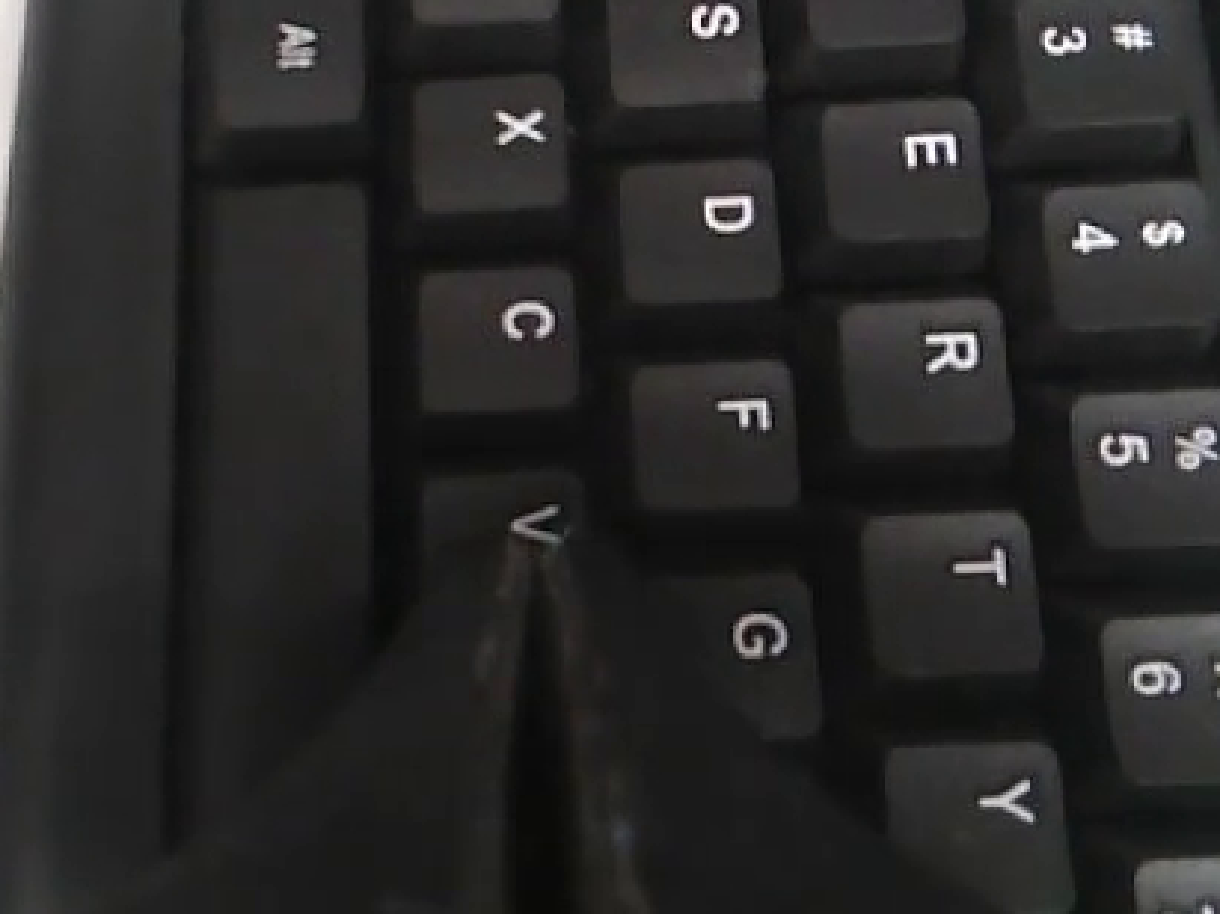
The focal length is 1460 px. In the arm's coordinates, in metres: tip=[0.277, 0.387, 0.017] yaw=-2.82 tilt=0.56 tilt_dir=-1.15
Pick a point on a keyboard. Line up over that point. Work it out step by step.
Keyboard: at (135, 247)
Spot straight below the gripper: (534, 716)
Error right in the picture ≈ -0.040 m
Error up in the picture ≈ 0.043 m
Picture right, in the arm's axes = (cos(yaw), sin(yaw)) = (cos(-2.82), sin(-2.82)) = (-0.949, -0.316)
Picture up, in the arm's axes = (-sin(yaw), cos(yaw)) = (0.316, -0.949)
Move = error right * picture right + error up * picture up = -0.040 * (-0.949, -0.316) + 0.043 * (0.316, -0.949) = (0.052, -0.028) m
New position = tip + move = (0.277, 0.387) + (0.052, -0.028) = (0.329, 0.359) m
Distance to move = sqrt(0.052^2 + (-0.028)^2) = 0.059 m
Lined up before moving (within 0.02 m)? 0.059 >= 0.02, so no
